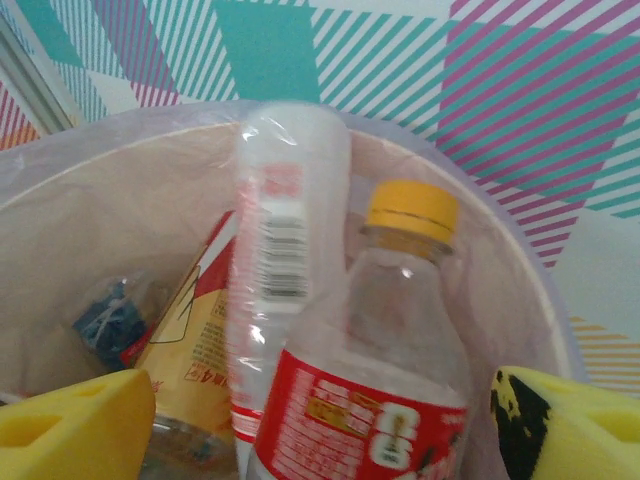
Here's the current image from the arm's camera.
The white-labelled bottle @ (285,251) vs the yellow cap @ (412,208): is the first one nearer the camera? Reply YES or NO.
NO
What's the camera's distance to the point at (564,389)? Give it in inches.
3.1 inches.
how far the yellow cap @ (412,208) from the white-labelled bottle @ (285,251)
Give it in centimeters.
Straight line: 5.9 centimeters.
